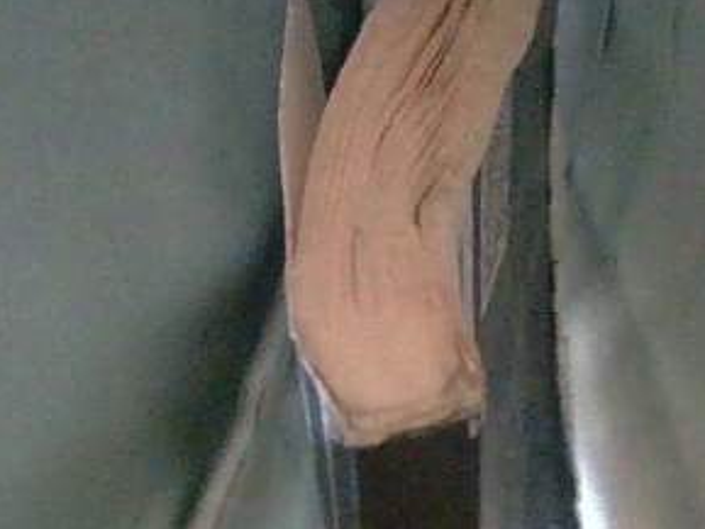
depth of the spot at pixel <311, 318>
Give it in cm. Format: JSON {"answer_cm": 6.0}
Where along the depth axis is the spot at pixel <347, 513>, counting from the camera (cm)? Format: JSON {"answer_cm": 6.0}
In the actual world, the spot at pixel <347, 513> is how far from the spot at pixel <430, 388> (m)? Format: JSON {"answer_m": 0.010}
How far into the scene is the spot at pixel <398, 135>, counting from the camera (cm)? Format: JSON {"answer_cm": 6.6}
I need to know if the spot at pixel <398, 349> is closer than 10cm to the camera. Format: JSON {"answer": true}
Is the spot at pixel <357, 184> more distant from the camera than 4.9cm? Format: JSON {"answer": true}
